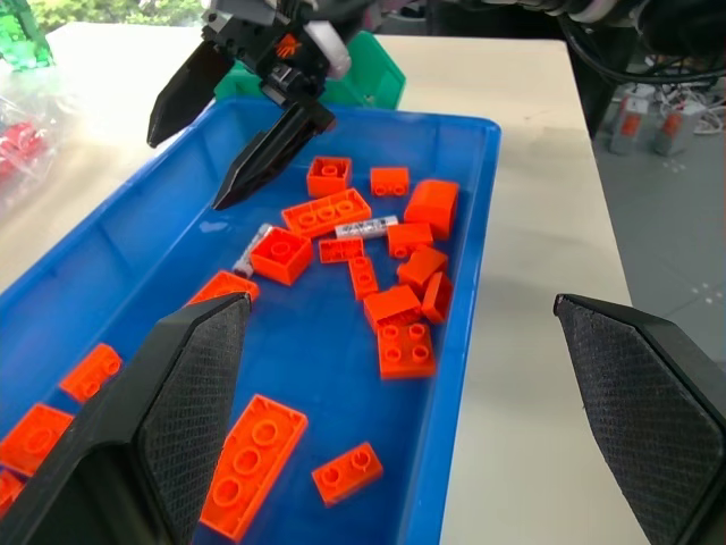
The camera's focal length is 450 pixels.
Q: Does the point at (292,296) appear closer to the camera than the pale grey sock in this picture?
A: not in frame
